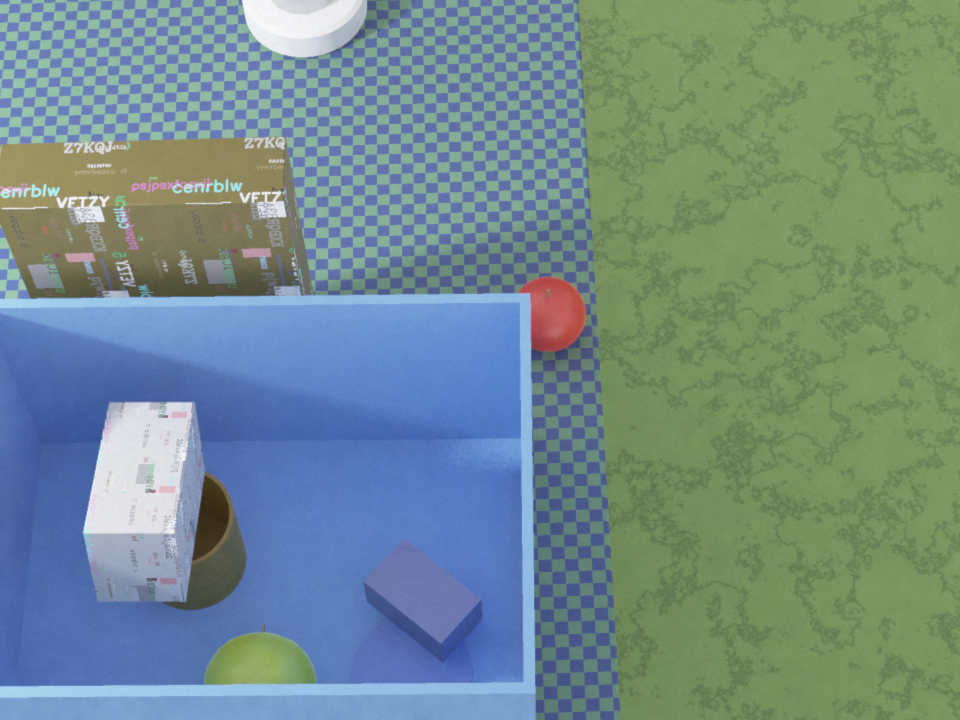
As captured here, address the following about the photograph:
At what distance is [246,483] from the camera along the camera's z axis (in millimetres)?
1717

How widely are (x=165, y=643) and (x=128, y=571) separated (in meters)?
0.154

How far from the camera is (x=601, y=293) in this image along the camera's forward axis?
8.421 ft

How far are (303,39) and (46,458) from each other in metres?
0.438

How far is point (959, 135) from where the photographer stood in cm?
266.3

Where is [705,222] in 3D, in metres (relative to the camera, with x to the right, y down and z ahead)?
(0.272, -0.166, 2.611)

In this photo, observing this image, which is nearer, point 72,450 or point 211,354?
point 211,354

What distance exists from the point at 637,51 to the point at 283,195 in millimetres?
1321

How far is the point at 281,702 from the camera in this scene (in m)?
1.415

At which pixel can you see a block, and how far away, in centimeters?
(423, 600), 161.8 centimeters

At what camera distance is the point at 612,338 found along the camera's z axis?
2.537m

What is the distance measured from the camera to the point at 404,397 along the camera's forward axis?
5.474 ft

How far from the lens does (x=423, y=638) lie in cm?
162.5

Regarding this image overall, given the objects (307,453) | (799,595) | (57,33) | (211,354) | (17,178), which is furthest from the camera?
(799,595)

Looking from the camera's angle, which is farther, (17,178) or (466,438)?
(466,438)

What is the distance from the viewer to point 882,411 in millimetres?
2484

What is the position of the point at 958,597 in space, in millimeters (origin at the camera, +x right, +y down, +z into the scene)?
(525, 261, 2373)

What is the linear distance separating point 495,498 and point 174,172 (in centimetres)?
38.8
